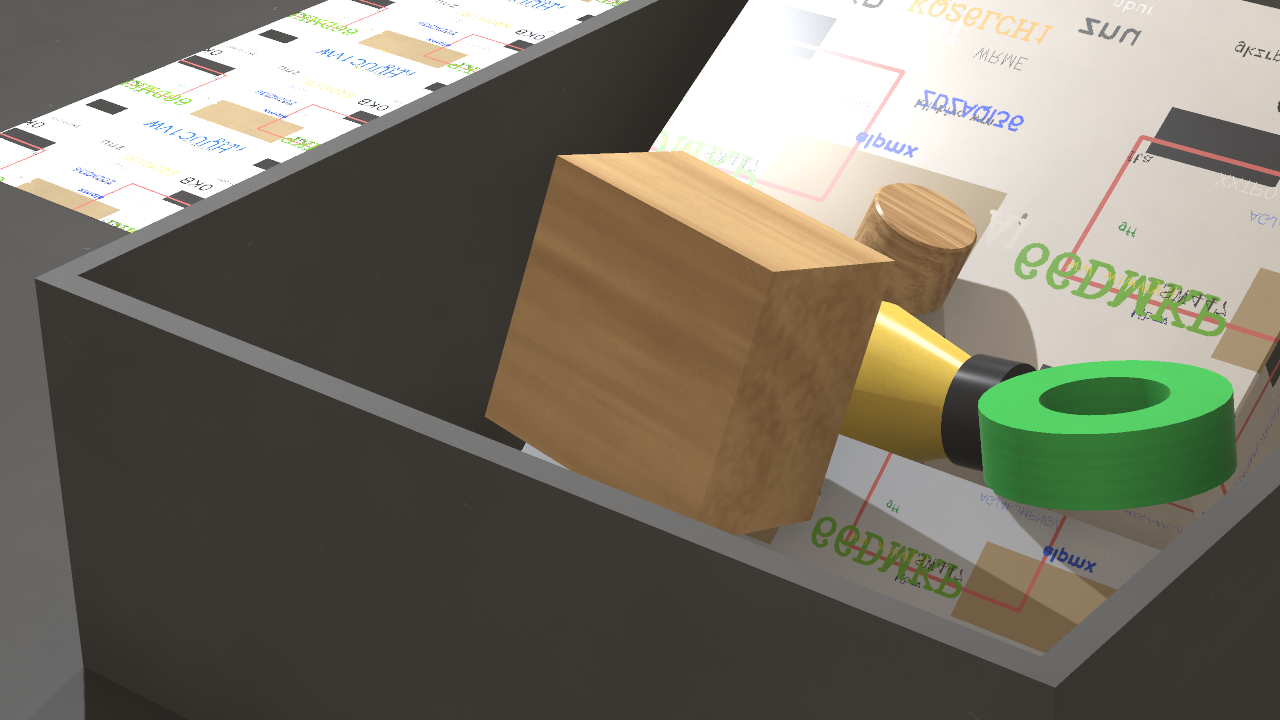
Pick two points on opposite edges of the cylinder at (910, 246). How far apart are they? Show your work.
Real size ≈ 3.0 cm
Edges: (862, 222), (959, 271)
Apparent size = √((959 − 862)² + (271 − 222)²) = 109 px
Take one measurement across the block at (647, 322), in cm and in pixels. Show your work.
Real size ≈ 8.6 cm
Edges: (522, 282), (852, 389)
Apparent size = √((852 − 522)² + (389 − 282)²) = 347 px
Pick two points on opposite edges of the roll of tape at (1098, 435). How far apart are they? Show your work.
Real size ≈ 6.0 cm
Edges: (981, 443), (1234, 427)
Apparent size = √((1234 − 981)² + (443 − 427)²) = 254 px
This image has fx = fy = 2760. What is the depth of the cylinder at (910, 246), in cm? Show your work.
Distance from the camera = focal length × real size ÷ apparent size = 2760 × 3.0 ÷ 109 = 76.0 cm
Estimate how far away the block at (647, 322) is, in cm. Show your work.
Distance from the camera = focal length × real size ÷ apparent size = 2760 × 8.6 ÷ 347 = 68.4 cm
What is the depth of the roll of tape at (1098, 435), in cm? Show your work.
Distance from the camera = focal length × real size ÷ apparent size = 2760 × 6.0 ÷ 254 = 65.2 cm
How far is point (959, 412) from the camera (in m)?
0.708
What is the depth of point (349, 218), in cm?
78.8
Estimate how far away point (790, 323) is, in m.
0.647
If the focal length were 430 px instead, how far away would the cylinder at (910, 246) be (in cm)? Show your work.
Distance from the camera = focal length × real size ÷ apparent size = 430 × 3.0 ÷ 109 = 11.8 cm
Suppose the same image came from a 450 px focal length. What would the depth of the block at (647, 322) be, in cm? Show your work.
Distance from the camera = focal length × real size ÷ apparent size = 450 × 8.6 ÷ 347 = 11.2 cm
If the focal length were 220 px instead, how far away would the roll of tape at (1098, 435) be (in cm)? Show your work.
Distance from the camera = focal length × real size ÷ apparent size = 220 × 6.0 ÷ 254 = 5.2 cm
